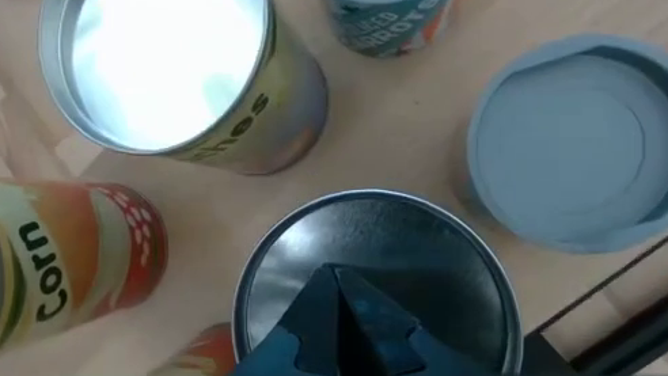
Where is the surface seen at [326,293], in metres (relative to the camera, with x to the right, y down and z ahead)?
(-0.002, 0.021, 0.088)

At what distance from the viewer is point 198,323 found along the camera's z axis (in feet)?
0.69

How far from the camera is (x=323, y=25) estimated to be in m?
0.20

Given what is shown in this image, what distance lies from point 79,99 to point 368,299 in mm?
94

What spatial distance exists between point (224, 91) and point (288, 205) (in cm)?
10.4

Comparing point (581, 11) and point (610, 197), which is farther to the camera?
point (581, 11)

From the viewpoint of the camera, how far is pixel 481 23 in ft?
0.66

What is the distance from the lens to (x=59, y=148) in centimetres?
39.0

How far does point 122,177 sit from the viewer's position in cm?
22.0

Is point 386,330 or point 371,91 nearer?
point 386,330

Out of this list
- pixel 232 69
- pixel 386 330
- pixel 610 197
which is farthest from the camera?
pixel 610 197

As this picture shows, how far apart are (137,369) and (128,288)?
0.187 feet

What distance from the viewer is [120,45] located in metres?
0.11

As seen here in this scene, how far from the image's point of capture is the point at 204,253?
21.2 cm

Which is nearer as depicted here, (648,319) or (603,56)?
(603,56)

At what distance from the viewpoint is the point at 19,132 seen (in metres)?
0.40

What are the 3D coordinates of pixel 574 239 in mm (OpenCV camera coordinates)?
(71, 16, 136)

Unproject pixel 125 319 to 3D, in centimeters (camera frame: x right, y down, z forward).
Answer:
(-10.9, 6.8, 21.7)

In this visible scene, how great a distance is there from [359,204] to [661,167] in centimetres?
8.7

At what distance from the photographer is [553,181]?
13.7 cm

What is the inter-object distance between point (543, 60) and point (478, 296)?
7.3 centimetres

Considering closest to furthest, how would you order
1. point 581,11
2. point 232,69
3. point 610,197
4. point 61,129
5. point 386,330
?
1. point 386,330
2. point 232,69
3. point 610,197
4. point 581,11
5. point 61,129

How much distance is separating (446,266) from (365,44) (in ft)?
0.36
